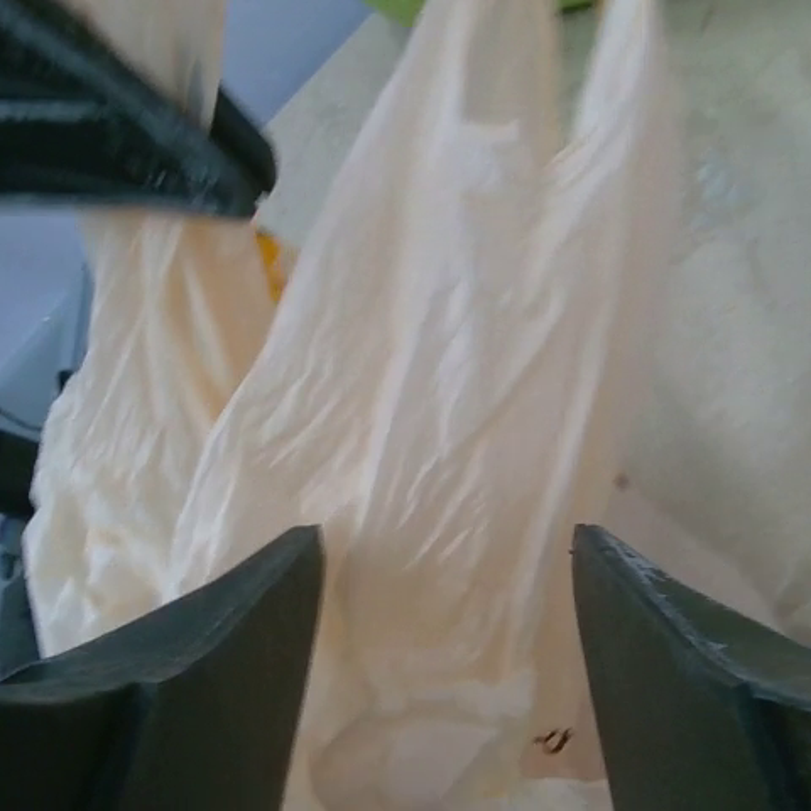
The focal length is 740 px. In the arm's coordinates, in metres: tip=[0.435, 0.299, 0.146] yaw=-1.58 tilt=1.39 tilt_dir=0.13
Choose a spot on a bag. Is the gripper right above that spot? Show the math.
Bag: pixel (416, 429)
Where the gripper would land: (449, 547)
Gap right in the image ≈ 0.001 m
Gap up in the image ≈ 0.022 m
Image right, in the arm's axes = (cos(yaw), sin(yaw)) = (cos(-1.58), sin(-1.58)) = (-0.009, -1.000)
Image up, in the arm's axes = (-sin(yaw), cos(yaw)) = (1.000, -0.009)
Move = gap right × image right + gap up × image up = 0.001 × (-0.009, -1.000) + 0.022 × (1.000, -0.009) = (0.022, -0.001) m
Goal = tip + move = (0.435, 0.299) + (0.022, -0.001) = (0.457, 0.298) m
Length of the move = √(0.022² + (-0.001)²) = 0.022 m
Lined up (within 0.02 m)? 0.022 ≥ 0.02, so no
